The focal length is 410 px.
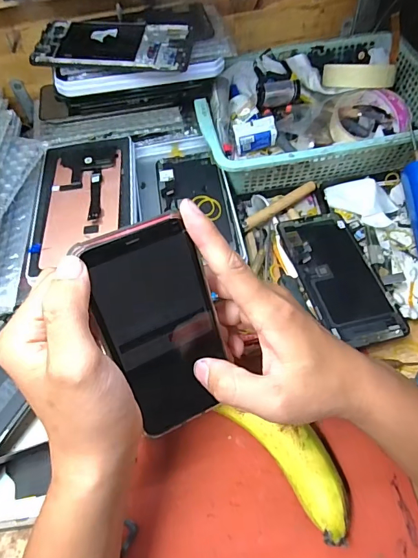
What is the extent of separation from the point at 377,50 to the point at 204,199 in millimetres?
301

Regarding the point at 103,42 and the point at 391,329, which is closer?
the point at 391,329

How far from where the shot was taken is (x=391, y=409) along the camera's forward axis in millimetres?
262

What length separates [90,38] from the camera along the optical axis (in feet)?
1.324

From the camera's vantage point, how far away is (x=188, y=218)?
0.240 metres

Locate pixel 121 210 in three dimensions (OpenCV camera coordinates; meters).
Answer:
(-0.086, -0.068, 0.398)

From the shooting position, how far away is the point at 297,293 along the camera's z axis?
1.259 feet

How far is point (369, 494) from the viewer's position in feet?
1.021

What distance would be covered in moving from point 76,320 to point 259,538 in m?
0.224

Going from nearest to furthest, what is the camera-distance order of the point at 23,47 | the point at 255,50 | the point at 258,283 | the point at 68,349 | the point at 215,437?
the point at 68,349
the point at 258,283
the point at 215,437
the point at 23,47
the point at 255,50

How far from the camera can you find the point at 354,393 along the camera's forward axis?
0.853 ft

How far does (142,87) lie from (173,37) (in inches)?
2.21

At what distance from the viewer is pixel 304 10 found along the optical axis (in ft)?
1.555

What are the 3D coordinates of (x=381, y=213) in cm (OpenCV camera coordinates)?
(18.6, -7.0, 43.8)

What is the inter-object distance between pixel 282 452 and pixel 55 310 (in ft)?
0.660

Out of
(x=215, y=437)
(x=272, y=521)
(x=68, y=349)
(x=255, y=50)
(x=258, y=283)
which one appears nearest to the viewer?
(x=68, y=349)

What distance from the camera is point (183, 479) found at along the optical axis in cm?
32.5

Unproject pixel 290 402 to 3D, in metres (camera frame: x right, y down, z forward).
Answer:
(0.049, 0.074, 0.243)

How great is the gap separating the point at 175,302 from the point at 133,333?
0.033m

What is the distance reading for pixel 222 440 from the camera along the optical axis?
339 millimetres

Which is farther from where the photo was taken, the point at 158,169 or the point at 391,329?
the point at 158,169

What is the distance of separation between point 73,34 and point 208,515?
456mm

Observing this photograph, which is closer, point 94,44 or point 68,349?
point 68,349
